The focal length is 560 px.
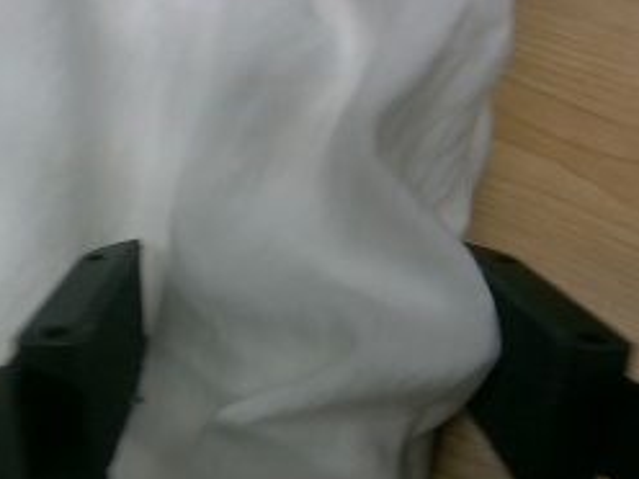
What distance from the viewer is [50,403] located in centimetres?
6.4

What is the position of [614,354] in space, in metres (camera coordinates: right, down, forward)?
(0.034, 0.013, 0.070)

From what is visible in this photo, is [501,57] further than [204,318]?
Yes

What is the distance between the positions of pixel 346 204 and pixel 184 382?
0.132ft

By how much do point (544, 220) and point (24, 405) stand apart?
10.7 cm

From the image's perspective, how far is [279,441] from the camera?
0.080 m

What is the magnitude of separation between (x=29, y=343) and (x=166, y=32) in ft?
0.274

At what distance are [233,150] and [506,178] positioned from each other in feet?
0.198

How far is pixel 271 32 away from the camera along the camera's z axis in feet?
0.375

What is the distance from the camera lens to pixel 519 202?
0.419 feet

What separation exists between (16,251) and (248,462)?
0.186 ft

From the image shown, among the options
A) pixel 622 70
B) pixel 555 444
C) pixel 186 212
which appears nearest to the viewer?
pixel 555 444

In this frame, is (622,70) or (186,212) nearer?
(186,212)

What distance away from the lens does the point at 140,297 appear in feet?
0.292

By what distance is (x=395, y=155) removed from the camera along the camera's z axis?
0.341 ft

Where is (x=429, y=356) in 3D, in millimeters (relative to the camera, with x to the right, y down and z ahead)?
(15, 17, 82)

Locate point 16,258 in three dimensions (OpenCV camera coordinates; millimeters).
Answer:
(-55, 3, 95)

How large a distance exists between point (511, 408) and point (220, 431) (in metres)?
0.041

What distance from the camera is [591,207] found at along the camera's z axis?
128 mm

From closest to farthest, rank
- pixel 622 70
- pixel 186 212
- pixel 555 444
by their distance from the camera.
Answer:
1. pixel 555 444
2. pixel 186 212
3. pixel 622 70

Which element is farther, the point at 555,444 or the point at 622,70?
the point at 622,70

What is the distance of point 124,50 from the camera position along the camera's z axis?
0.394 ft

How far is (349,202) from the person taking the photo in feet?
0.321
